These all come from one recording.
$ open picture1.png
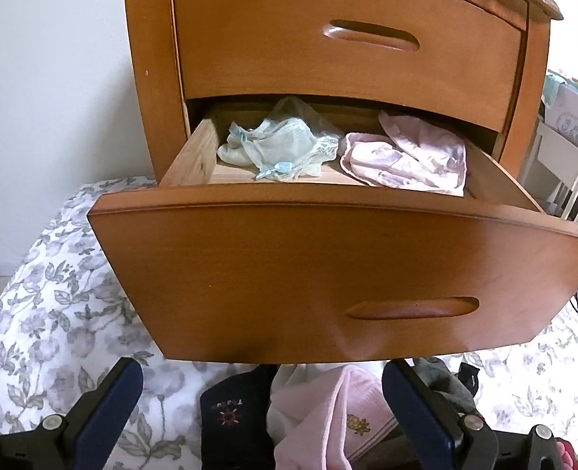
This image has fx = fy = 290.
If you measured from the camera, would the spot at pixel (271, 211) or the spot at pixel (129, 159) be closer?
The spot at pixel (271, 211)
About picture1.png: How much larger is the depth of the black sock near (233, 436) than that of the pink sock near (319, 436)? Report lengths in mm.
56mm
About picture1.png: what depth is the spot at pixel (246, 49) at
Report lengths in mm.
240mm
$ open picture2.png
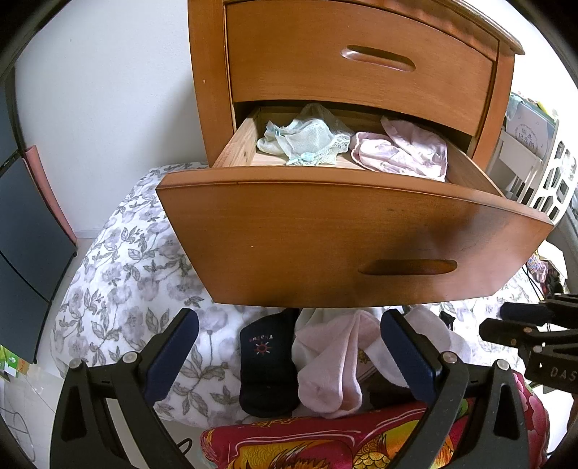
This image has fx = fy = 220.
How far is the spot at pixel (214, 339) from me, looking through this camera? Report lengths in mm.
311mm
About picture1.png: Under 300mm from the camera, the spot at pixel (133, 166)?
Nope
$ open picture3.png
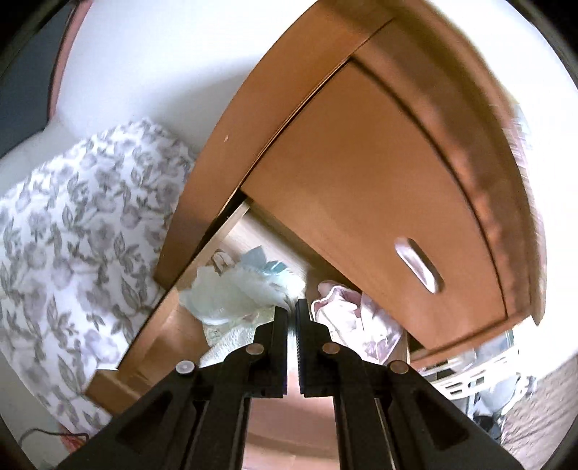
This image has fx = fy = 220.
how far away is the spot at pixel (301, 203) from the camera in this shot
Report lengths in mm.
198mm
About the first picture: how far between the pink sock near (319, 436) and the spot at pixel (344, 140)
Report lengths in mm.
320mm
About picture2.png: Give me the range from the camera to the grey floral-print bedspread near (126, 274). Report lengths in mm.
382mm
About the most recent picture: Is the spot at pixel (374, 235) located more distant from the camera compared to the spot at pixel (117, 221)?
Nope
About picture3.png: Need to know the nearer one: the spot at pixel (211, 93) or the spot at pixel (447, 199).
The spot at pixel (447, 199)
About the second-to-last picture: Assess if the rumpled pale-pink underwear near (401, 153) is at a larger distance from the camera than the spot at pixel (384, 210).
Yep
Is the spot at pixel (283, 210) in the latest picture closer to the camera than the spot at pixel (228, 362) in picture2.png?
Yep
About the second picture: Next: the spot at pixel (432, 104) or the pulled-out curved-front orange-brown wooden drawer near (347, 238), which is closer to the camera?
The pulled-out curved-front orange-brown wooden drawer near (347, 238)
